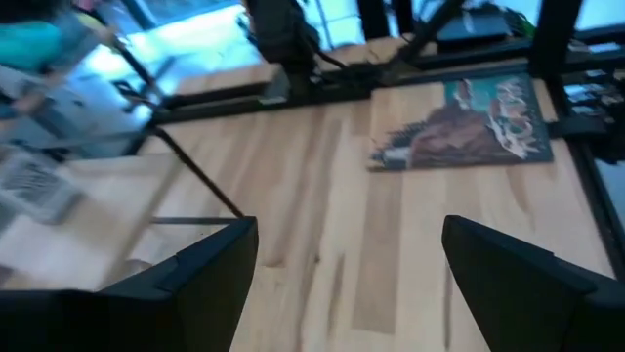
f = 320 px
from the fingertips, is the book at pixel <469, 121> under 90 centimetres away yep
